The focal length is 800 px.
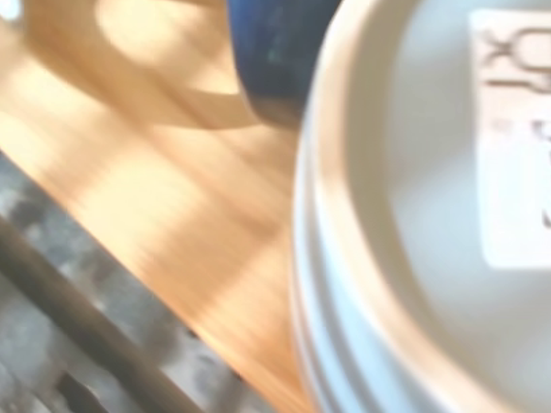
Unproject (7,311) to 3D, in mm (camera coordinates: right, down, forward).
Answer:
(-86, 34, 269)

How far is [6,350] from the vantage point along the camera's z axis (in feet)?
0.881

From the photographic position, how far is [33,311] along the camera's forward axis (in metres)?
0.268

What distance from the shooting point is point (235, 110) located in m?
0.190

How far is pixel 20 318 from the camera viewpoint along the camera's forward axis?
0.268 m

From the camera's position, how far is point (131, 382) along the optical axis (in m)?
0.262

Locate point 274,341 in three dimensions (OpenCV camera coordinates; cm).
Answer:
(0.0, 3.1, 18.4)

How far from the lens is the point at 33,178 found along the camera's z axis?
0.626ft

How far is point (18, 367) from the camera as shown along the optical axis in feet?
0.877

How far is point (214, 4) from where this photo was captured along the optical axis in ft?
0.632

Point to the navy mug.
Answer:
(280,6)
